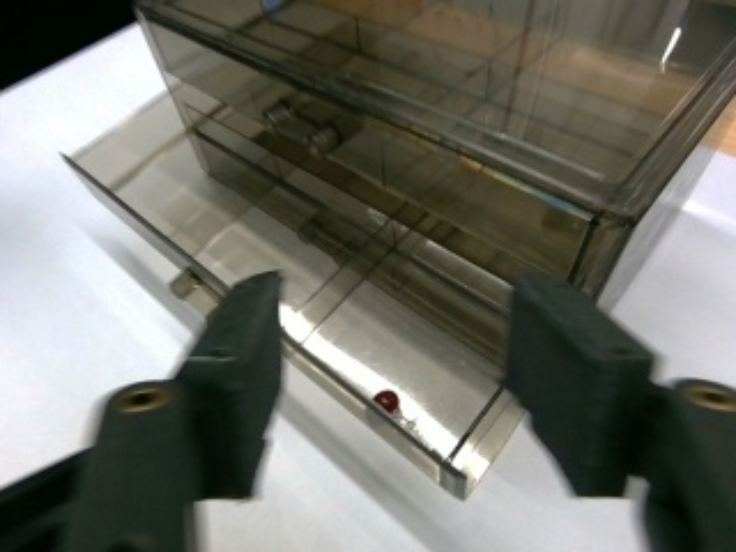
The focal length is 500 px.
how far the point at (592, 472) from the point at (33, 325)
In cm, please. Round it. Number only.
27
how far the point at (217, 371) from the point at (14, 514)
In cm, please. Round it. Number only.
3
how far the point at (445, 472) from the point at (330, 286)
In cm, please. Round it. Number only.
13
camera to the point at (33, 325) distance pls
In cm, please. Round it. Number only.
25
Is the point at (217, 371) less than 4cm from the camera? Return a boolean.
false
